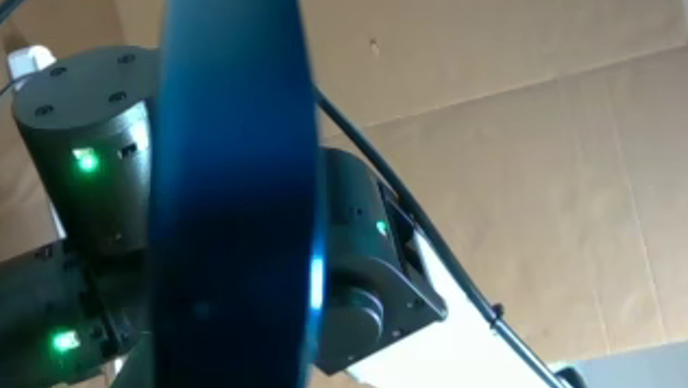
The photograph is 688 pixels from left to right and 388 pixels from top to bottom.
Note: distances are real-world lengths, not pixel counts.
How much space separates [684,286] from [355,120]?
508 millimetres

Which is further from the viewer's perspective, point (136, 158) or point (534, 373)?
point (534, 373)

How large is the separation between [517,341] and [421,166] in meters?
0.68

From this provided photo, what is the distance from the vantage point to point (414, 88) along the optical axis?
1.00 m

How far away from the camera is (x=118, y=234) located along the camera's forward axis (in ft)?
0.83

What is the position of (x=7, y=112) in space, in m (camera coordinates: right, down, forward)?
(-0.301, -0.072, 0.592)

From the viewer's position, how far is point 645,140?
104.3 centimetres

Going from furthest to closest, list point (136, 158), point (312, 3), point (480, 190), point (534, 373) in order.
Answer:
1. point (480, 190)
2. point (312, 3)
3. point (534, 373)
4. point (136, 158)

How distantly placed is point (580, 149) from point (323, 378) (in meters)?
0.49

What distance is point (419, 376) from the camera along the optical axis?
0.32 meters

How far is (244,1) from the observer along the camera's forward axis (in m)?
0.07

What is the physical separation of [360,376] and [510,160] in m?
0.76

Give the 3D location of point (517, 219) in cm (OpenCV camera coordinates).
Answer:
(23.3, 3.1, 105.2)

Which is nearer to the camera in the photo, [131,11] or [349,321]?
[349,321]

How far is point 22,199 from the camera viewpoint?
0.59 metres

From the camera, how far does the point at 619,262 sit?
1076 mm

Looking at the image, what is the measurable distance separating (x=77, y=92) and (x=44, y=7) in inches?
22.71

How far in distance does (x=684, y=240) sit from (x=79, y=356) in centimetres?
98.3

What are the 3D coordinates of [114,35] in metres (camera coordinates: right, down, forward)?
(-0.330, -0.227, 0.968)

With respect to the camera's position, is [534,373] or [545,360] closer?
[534,373]

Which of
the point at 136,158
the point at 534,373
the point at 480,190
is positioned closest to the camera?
the point at 136,158

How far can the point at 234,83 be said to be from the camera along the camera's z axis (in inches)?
2.28

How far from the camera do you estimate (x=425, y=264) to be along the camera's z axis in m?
0.31
